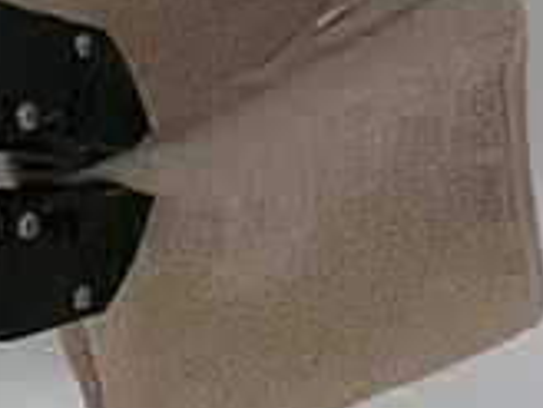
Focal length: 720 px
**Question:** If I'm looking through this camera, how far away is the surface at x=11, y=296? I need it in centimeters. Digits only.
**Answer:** 16.2

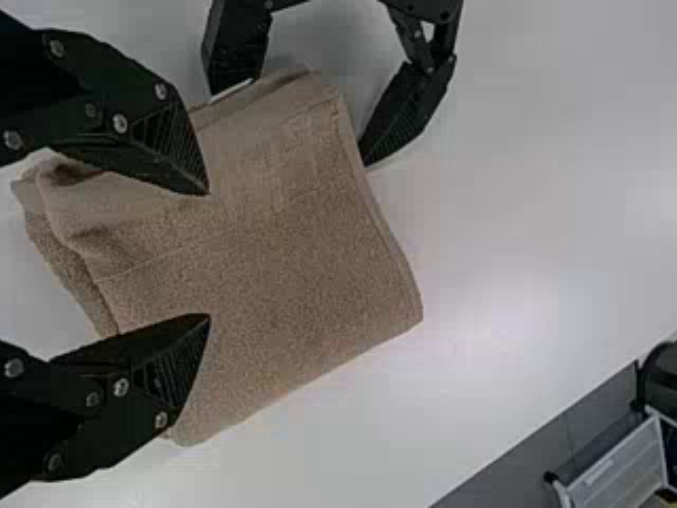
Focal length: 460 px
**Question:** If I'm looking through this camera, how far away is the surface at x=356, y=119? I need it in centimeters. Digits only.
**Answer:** 33.9

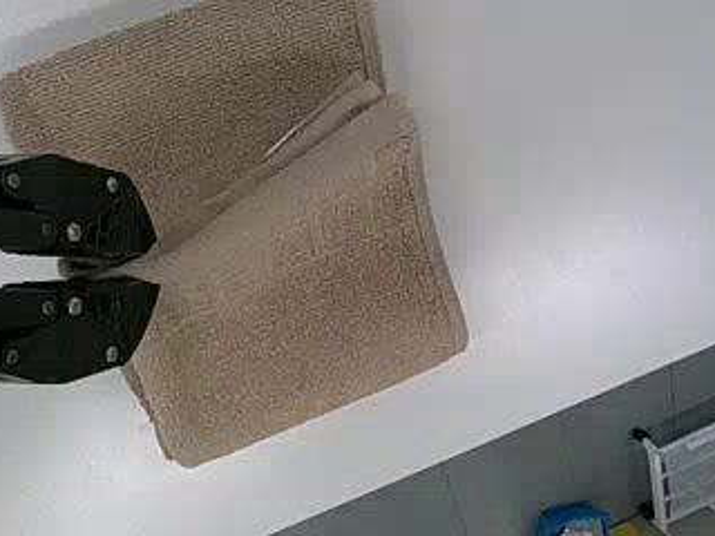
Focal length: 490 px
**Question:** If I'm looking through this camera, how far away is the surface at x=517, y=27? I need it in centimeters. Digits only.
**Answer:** 28.0

